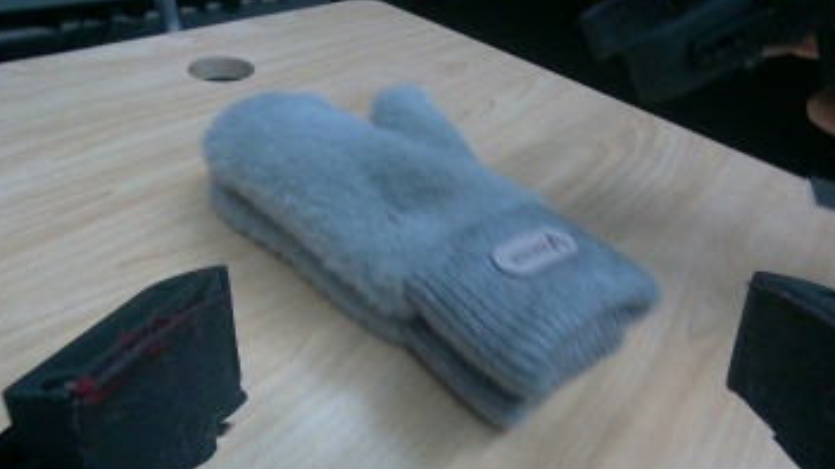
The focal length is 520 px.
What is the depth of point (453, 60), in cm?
48.9
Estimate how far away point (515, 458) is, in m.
0.199
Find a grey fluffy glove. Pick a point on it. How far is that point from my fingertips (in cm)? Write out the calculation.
Where the fingertips would meet: pixel (479, 306), depth ≈ 11.4 cm
Grey fluffy glove: pixel (434, 248), depth ≈ 19.9 cm
Forward = object depth - fingertip depth = 19.9 - 11.4 = 8.5 cm
Right of the fingertips ≈ -1.0 cm
Down from the fingertips ≈ -1.6 cm
Straight-line distance = sqrt(forward^2 + right^2 + down^2) = sqrt(8.5^2 + (-1.0)^2 + (-1.6)^2) = 8.7 cm
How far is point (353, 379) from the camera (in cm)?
21.6
